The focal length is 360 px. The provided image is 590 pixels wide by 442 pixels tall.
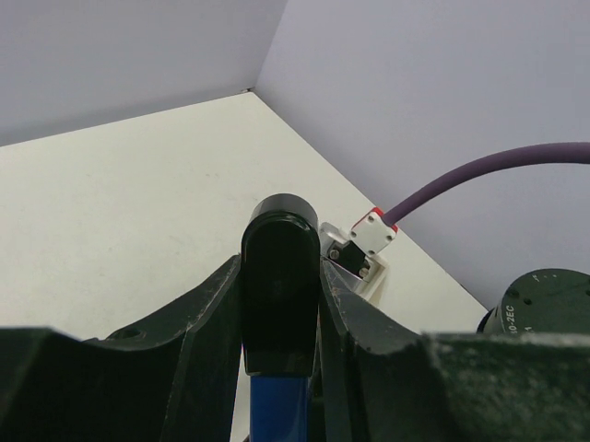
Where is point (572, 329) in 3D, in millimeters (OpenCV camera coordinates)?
(114, 43, 146)

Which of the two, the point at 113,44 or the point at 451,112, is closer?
the point at 113,44

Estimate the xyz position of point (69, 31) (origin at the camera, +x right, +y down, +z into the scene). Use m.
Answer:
(-0.285, -0.247, 0.457)

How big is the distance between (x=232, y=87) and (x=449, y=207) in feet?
1.730

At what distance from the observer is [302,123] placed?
83.3cm

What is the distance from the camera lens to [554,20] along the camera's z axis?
514 mm

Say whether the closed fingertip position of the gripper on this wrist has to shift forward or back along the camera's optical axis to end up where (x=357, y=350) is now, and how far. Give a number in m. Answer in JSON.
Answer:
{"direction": "back", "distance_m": 0.090}

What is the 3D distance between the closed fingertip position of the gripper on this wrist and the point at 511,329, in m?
0.100

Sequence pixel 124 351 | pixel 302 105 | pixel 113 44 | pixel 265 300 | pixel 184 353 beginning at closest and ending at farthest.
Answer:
1. pixel 124 351
2. pixel 184 353
3. pixel 265 300
4. pixel 113 44
5. pixel 302 105

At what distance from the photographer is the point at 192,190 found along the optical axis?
58.5 centimetres

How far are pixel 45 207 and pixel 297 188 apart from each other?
0.404 meters

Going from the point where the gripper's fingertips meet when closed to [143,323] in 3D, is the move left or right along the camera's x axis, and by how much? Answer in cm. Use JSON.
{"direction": "left", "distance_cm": 2.9}

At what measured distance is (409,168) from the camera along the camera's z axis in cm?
72.7

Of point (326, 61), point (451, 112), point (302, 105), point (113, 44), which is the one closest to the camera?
point (113, 44)

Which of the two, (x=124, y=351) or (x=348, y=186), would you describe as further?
(x=348, y=186)

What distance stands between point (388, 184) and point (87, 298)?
0.590 metres

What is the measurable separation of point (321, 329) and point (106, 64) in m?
0.568

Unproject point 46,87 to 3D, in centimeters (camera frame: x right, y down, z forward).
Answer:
(-33.6, -18.8, 48.8)

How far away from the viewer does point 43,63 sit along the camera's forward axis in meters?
0.462

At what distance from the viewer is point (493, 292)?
729 millimetres

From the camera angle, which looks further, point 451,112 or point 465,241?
point 465,241

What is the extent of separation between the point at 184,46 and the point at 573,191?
0.689m

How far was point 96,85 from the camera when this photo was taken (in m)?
0.543

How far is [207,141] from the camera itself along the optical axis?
0.673 meters

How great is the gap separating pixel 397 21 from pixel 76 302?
2.167 ft

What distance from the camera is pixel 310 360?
139 millimetres

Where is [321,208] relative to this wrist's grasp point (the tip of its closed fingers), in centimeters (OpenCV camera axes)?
(5.8, -4.8, 53.8)
